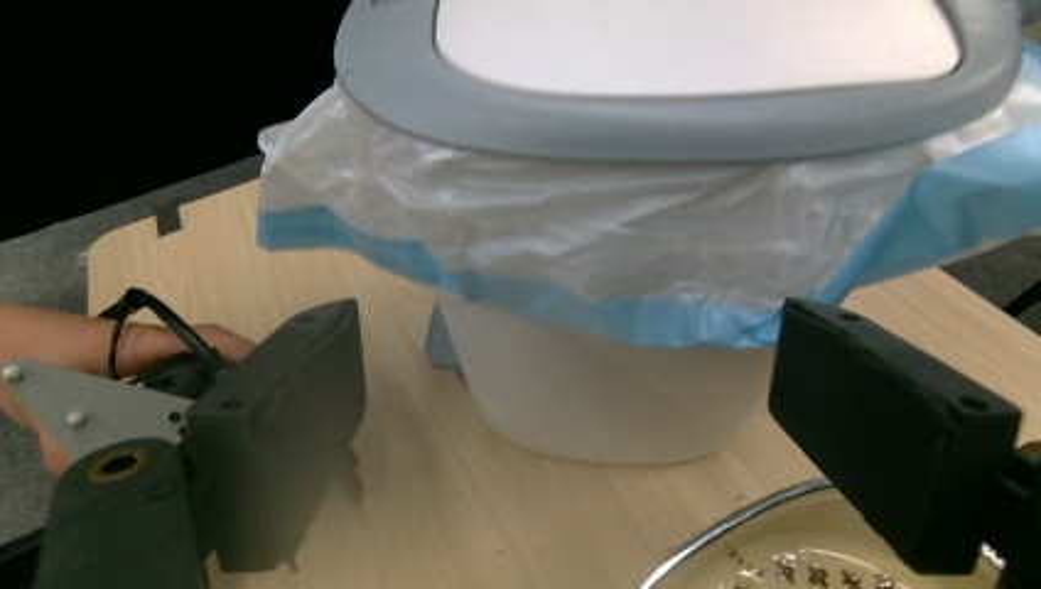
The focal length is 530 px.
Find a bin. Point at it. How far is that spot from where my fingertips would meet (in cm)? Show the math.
Where the fingertips would meet: pixel (561, 335), depth: about 11.2 cm
Bin: pixel (590, 393), depth: about 25.1 cm
Ahead = object depth - fingertip depth = 25.1 - 11.2 = 13.9 cm
Right of the fingertips: about 2.5 cm
Down from the fingertips: about 3.8 cm
Distance = sqrt(ahead^2 + right^2 + down^2) = sqrt(13.9^2 + 2.5^2 + 3.8^2) = 14.6 cm
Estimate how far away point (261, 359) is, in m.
0.076
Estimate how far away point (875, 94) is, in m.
0.127
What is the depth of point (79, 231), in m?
1.528
